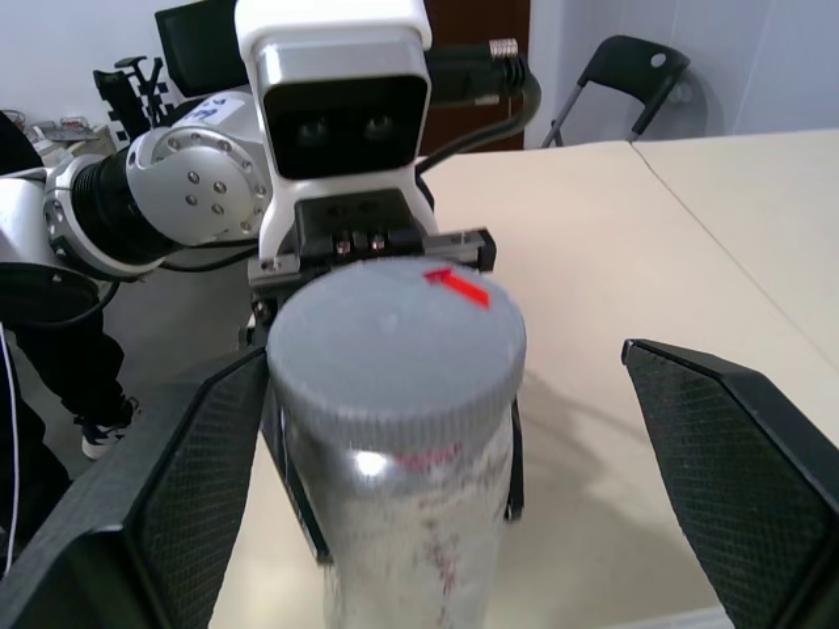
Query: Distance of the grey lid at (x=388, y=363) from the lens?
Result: Somewhere near 8.6 cm.
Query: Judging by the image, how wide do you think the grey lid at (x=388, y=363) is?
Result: I'd put it at 4.5 cm.
